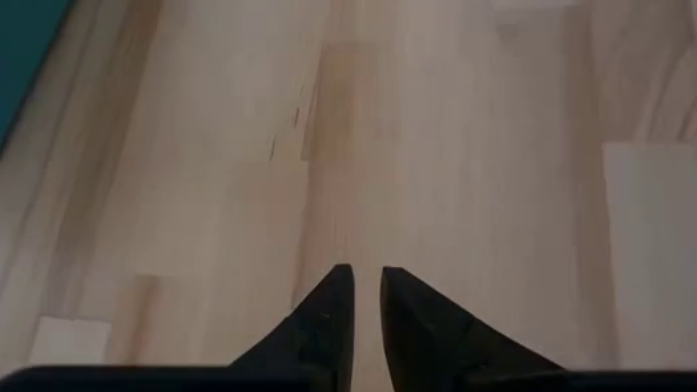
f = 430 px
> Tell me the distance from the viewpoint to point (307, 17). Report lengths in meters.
Around 0.252 m.
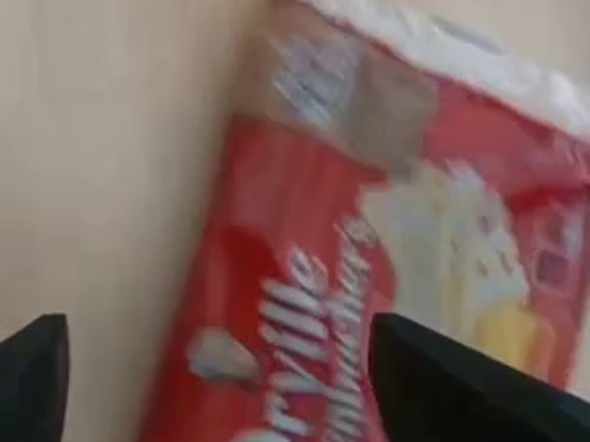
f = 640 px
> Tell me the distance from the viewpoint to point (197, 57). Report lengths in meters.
Around 0.151 m.
